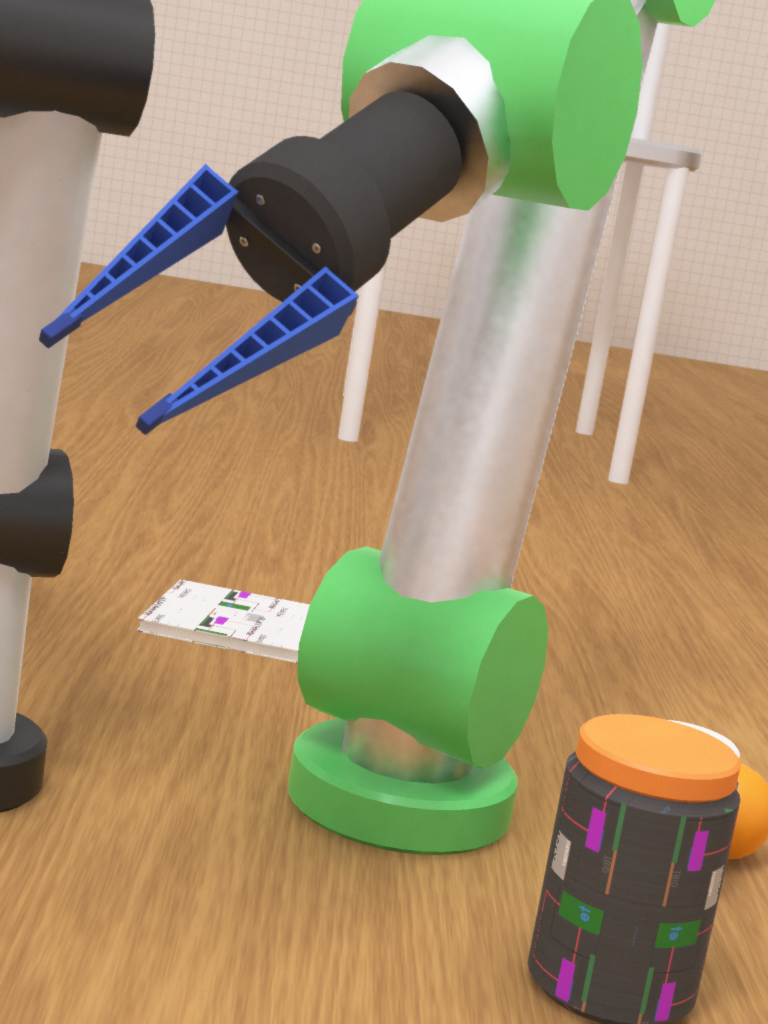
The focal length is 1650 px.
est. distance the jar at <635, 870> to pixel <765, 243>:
340.3 centimetres
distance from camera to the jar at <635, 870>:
80.3 centimetres
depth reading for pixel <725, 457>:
264.7 centimetres
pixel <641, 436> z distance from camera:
272.2 centimetres
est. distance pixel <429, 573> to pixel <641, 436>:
178.5 centimetres
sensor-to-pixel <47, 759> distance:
103.9 centimetres
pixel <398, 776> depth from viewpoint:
100.6 centimetres
